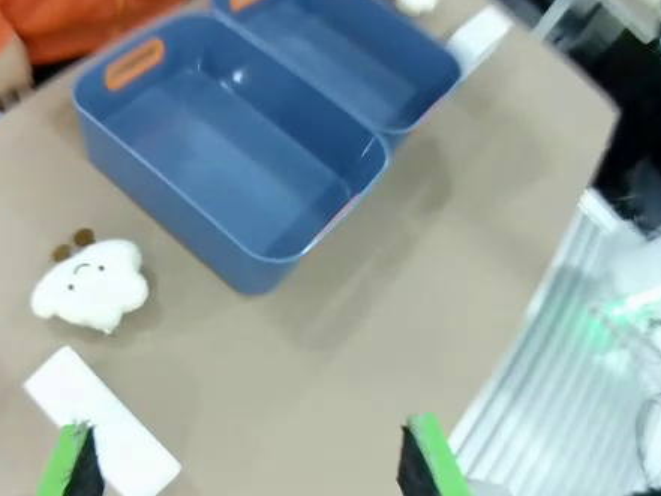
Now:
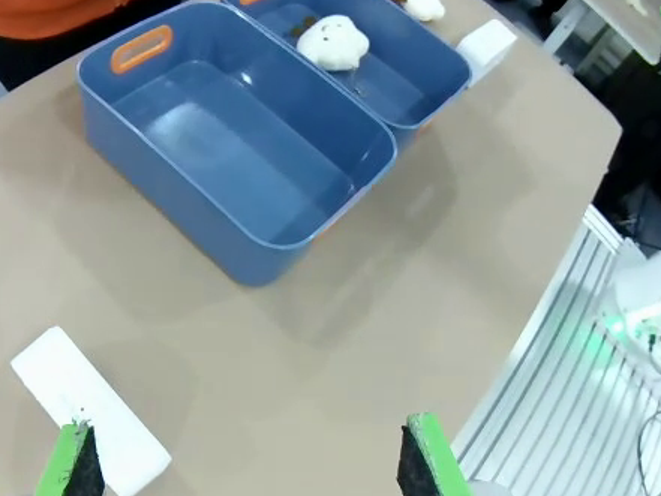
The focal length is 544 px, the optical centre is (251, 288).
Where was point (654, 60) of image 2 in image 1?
[647, 39]
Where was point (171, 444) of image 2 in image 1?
[180, 452]
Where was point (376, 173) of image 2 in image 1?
[369, 180]
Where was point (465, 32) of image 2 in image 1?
[457, 23]
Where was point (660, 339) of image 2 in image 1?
[658, 323]
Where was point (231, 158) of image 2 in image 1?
[227, 167]
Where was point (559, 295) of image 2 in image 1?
[557, 280]
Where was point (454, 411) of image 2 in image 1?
[451, 406]
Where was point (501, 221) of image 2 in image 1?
[495, 215]
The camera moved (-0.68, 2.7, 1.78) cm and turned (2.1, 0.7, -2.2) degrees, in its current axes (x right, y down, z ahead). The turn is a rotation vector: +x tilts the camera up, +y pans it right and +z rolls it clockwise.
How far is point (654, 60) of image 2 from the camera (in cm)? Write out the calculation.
In image 1: (647, 39)
Lens distortion: too large to triangulate
Depth by eye ≈ 123.4 cm
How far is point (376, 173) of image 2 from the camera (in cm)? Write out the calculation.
In image 1: (369, 180)
Lens distortion: small
Corrected for the turn = (369, 180) rotated by (-2.1, -0.7, 2.2) degrees = (365, 205)
Parallax in y = 205 − 173 = 32 px
Pixels from centre = 205 − 288 = -83 px
Depth = (focal length × move down − pixels from centre × move ahead) / parallax = (544 × 2.7 − (-83) × 1.78) / 32 = (1468.8 − (-147.74)) / 32 = 1616.54 / 32 = 50.5 cm
